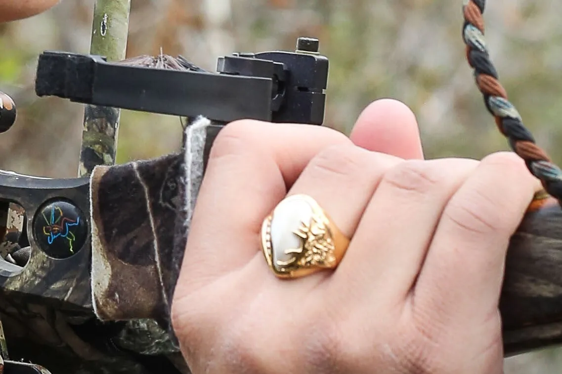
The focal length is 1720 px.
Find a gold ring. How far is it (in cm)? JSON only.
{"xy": [301, 238], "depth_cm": 39.5}
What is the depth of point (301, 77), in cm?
48.7
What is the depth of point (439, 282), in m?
0.387
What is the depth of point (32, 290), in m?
0.505
